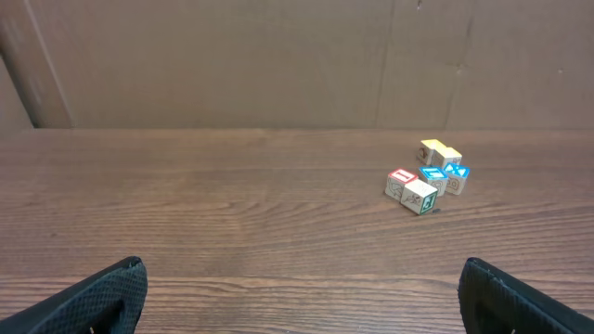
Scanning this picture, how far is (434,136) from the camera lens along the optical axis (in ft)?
1.932

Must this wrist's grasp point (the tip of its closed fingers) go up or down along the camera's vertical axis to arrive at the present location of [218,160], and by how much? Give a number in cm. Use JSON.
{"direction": "up", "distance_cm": 4.7}

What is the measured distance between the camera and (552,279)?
0.295 meters

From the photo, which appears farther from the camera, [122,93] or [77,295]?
[122,93]

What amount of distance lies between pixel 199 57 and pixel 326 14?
249mm

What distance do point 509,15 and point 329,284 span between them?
0.560 meters

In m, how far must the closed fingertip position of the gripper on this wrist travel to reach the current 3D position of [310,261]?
0.231

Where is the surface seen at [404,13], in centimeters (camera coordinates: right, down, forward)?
(18.4, -26.9, 52.2)

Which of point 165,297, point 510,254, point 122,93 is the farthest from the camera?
point 122,93

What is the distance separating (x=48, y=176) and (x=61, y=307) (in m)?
0.517

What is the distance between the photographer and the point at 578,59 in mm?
560

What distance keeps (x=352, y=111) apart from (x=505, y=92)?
0.994 feet

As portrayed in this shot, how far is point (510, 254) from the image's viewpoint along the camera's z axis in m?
0.324

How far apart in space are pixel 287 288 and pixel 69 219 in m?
0.291

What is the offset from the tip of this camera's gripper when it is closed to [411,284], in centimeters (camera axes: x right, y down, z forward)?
(11.1, 8.0, 19.6)

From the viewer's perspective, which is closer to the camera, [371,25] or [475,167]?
[475,167]

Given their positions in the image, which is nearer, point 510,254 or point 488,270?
point 488,270

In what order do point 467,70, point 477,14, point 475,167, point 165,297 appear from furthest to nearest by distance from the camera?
point 467,70 → point 477,14 → point 475,167 → point 165,297

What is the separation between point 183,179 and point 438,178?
1.195ft

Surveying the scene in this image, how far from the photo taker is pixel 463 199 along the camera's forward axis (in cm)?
41.1

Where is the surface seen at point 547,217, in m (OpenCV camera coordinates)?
(0.315, 0.063, 0.378)

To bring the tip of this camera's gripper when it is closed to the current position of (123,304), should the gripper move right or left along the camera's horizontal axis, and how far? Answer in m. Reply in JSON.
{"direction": "left", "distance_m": 0.045}

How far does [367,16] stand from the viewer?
1.723 feet

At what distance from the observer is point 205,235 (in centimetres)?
34.9

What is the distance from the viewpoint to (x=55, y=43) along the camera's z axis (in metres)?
0.569

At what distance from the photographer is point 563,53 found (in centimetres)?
55.4

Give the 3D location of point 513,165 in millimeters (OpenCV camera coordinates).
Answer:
(355, -4, 493)
